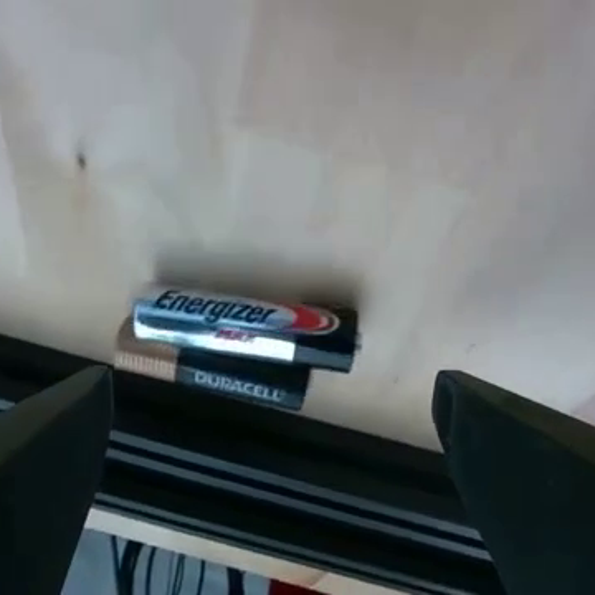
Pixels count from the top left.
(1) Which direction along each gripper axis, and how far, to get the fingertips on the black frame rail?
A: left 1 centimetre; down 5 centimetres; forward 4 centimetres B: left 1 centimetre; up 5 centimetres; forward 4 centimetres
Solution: A
